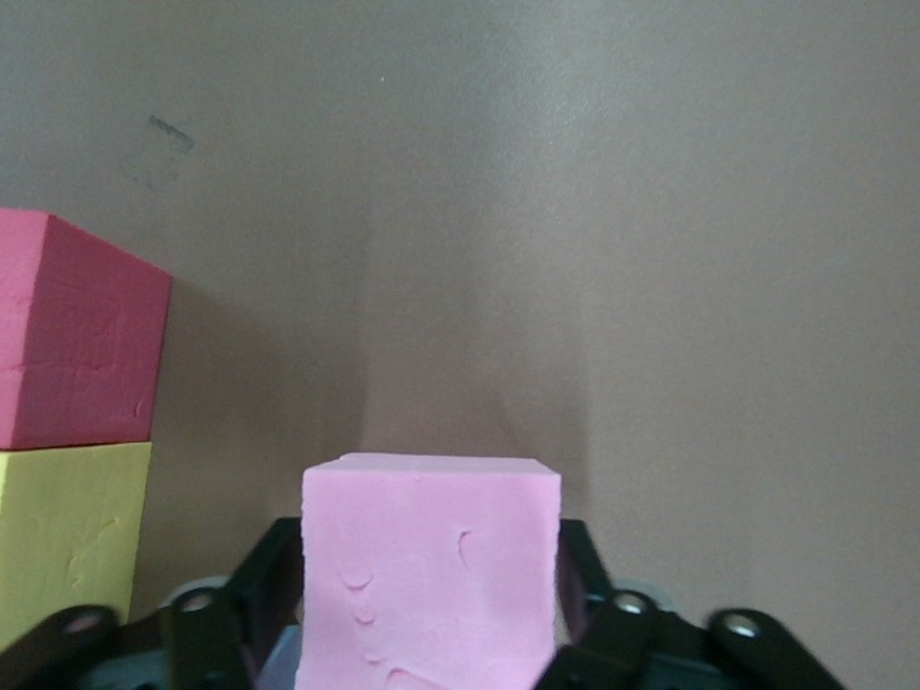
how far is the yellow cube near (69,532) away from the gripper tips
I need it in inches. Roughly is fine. 4 in.
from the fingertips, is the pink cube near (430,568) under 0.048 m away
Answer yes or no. Yes.
